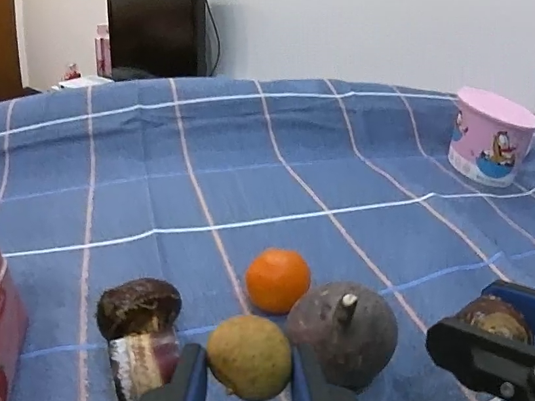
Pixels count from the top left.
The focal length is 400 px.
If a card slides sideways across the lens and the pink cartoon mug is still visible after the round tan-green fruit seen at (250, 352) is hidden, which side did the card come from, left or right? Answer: Left
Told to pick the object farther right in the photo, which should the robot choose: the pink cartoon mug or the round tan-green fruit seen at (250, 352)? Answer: The pink cartoon mug
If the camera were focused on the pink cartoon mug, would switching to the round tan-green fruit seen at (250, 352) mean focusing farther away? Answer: No
